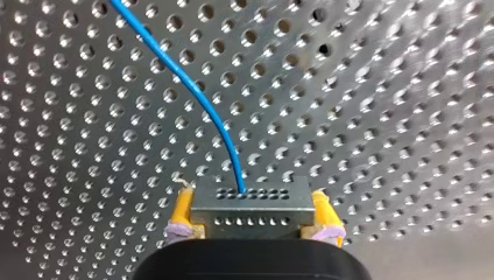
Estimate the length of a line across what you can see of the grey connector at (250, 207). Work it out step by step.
Actual size ≈ 4.0 cm
Opposite edges: (191, 207), (313, 207)
Size in pixels = 313 − 191 = 122 px
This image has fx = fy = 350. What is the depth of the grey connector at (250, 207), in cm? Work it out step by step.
Depth = focal length × actual size / size in pixels = 350 × 4.0 / 122 = 11.5 cm
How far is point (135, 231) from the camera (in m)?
0.289
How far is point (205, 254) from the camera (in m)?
0.079
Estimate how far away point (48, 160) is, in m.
0.261
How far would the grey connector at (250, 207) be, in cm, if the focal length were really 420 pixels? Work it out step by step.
Depth = focal length × actual size / size in pixels = 420 × 4.0 / 122 = 13.8 cm
